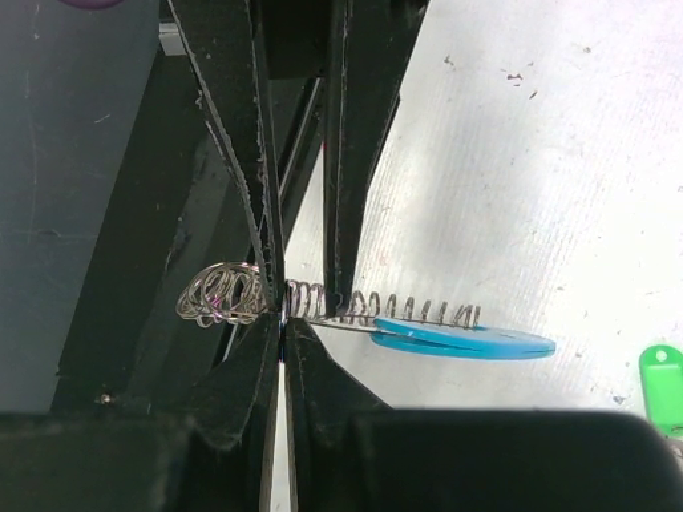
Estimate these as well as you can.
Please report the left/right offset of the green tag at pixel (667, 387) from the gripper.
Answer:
right: 21 centimeters
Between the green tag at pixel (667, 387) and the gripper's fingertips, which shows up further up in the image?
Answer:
the gripper's fingertips
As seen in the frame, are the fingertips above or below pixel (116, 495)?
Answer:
above
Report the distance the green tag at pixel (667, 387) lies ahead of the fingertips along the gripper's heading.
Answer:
5 centimeters
